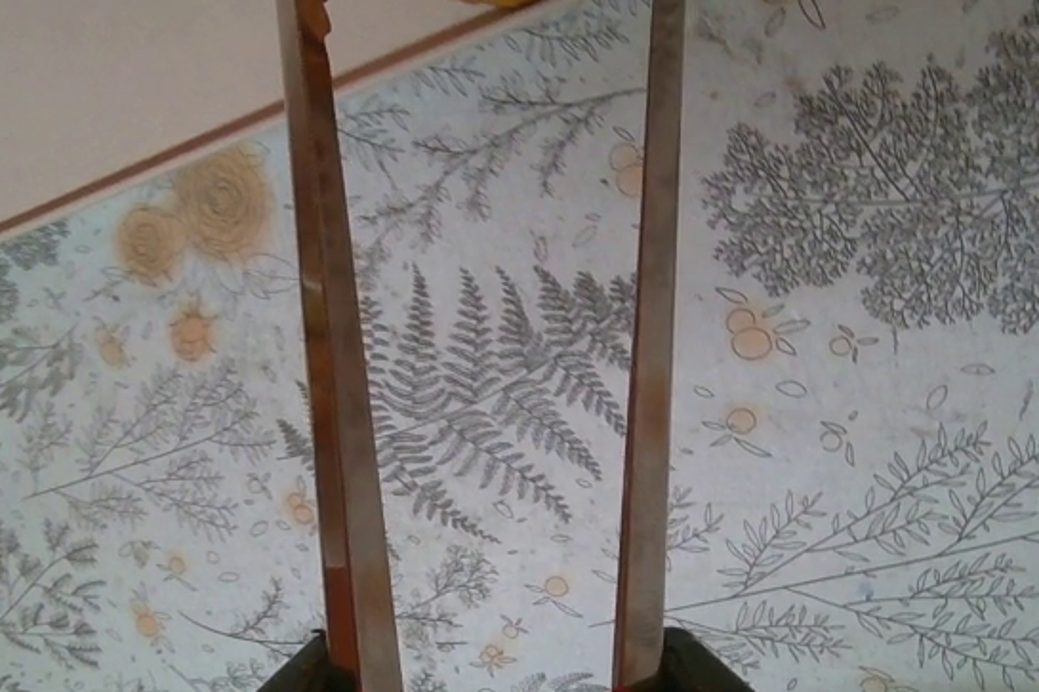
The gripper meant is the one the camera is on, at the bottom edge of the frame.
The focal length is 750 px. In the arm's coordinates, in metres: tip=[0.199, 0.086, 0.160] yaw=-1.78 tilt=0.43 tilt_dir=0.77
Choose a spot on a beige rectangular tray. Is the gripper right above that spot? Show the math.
Beige rectangular tray: pixel (48, 79)
Where the gripper would land: (662, 422)
Error right in the image ≈ -0.237 m
Error up in the image ≈ 0.117 m
Image right, in the arm's axes = (cos(yaw), sin(yaw)) = (cos(-1.78), sin(-1.78)) = (-0.208, -0.978)
Image up, in the arm's axes = (-sin(yaw), cos(yaw)) = (0.978, -0.208)
Move = error right × image right + error up × image up = -0.237 × (-0.208, -0.978) + 0.117 × (0.978, -0.208) = (0.164, 0.207) m
Goal = tip + move = (0.199, 0.086) + (0.164, 0.207) = (0.363, 0.293) m
Length of the move = √(0.164² + 0.207²) = 0.264 m
Lined up (within 0.02 m)? 0.264 ≥ 0.02, so no
